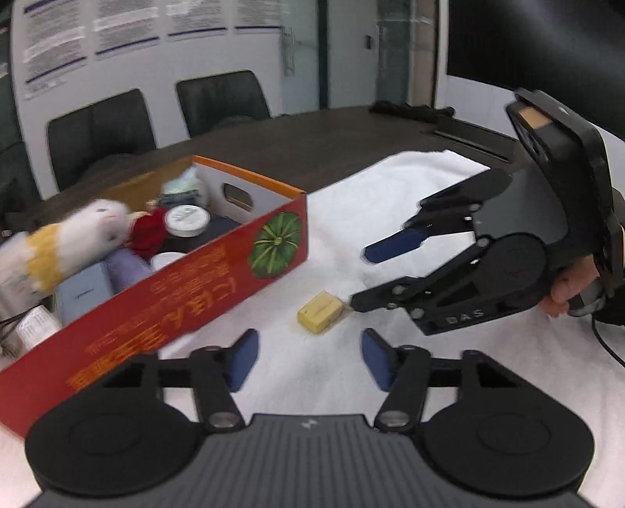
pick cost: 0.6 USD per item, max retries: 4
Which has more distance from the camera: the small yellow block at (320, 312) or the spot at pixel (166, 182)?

The spot at pixel (166, 182).

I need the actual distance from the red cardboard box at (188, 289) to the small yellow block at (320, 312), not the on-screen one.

About 0.097 m.

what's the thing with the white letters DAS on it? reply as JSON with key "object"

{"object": "hand-held gripper"}

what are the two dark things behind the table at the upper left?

They're black chairs.

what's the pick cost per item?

0.6 USD

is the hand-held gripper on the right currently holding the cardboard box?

No, it isn't holding the box.

